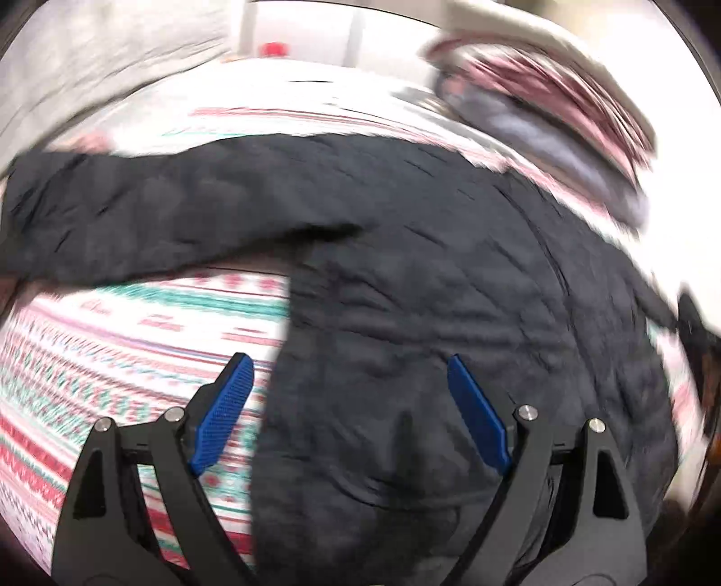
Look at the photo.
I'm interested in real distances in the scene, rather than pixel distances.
The point at [303, 477] and the point at [473, 388] are 11.4 centimeters apart.
The point at [401, 415] sits deeper in the scene than the point at [303, 477], by 2.8 centimeters.
From the lens, the point at [137, 318] is about 18.0 centimeters away.
The camera sees the point at [134, 340] at a depth of 16.9 centimeters.
The z-distance from the camera to the point at [488, 395] is 8.1 centimeters.
